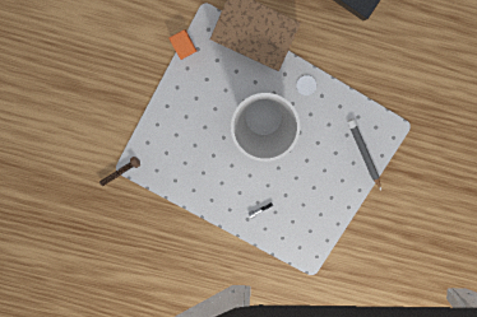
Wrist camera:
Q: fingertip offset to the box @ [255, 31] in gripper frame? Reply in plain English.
About 0.042 m left, 0.109 m up and 0.329 m forward.

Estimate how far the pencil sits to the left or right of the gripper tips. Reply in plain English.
I'd say 0.089 m right.

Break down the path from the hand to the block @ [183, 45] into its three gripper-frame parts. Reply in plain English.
Move the gripper 0.126 m left, 0.095 m up and 0.357 m forward.

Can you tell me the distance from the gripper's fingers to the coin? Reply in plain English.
Around 0.376 m, I'd say.

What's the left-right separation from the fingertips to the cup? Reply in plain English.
About 0.031 m left, I think.

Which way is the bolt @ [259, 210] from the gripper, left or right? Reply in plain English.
Left, that's it.

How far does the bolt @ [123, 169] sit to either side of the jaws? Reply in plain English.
Looks like 0.205 m left.

